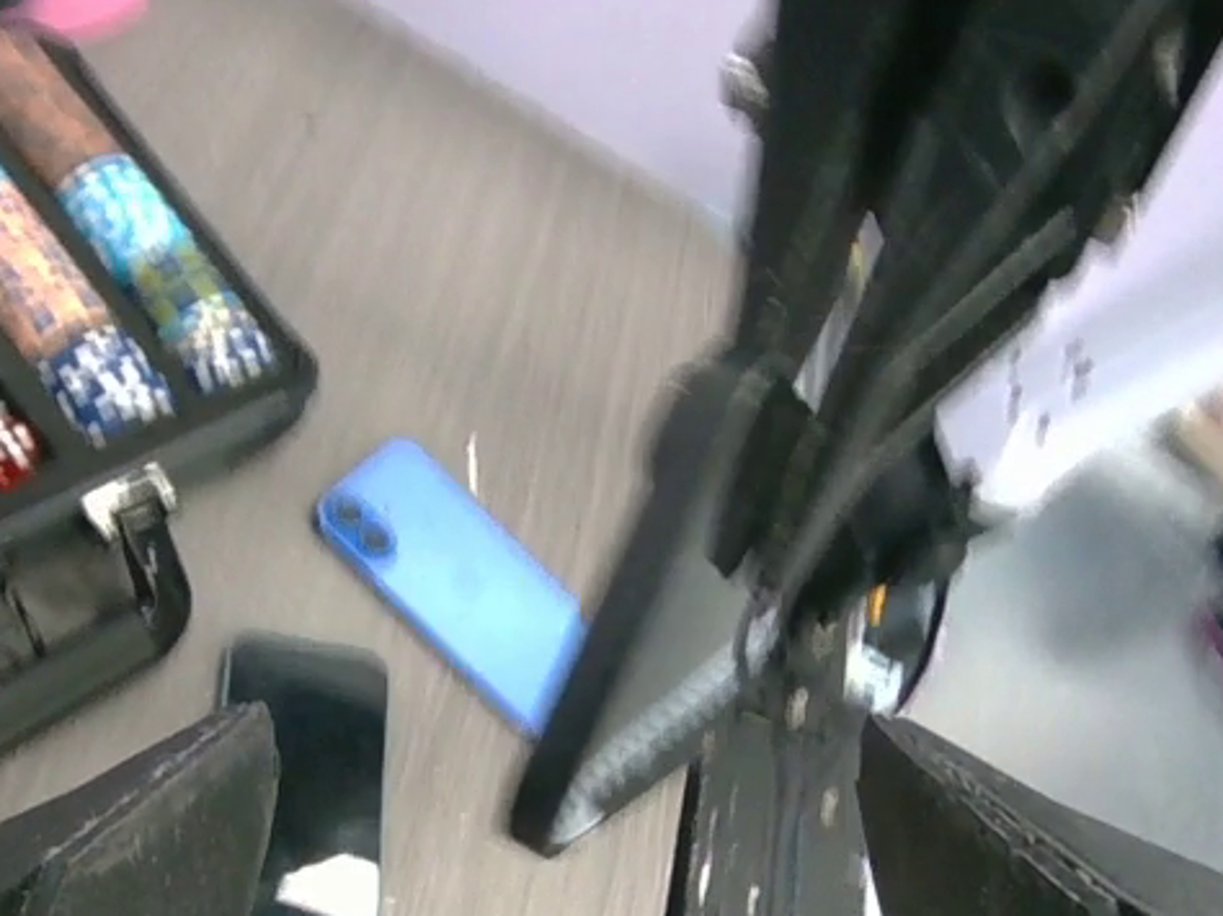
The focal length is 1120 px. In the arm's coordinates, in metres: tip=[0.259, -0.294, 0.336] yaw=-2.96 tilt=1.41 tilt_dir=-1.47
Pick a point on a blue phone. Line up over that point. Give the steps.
Blue phone: at (401, 519)
Spot straight below the gripper: (556, 726)
Offset right in the image: about 0.067 m (measured parallel to the ground, though from here the point appears left of the landing spot)
Offset up in the image: about 0.236 m
Image right, in the arm's axes = (cos(yaw), sin(yaw)) = (cos(-2.96), sin(-2.96)) = (-0.984, -0.181)
Image up, in the arm's axes = (-sin(yaw), cos(yaw)) = (0.181, -0.984)
Move = offset right * image right + offset up * image up = 0.067 * (-0.984, -0.181) + 0.236 * (0.181, -0.984) = (-0.023, -0.244) m
Target = tip + move = (0.259, -0.294) + (-0.023, -0.244) = (0.236, -0.538) m
Length of the move = sqrt((-0.023)^2 + (-0.244)^2) = 0.245 m
Already lined up (within 0.02 m)? 0.245 >= 0.02, so no
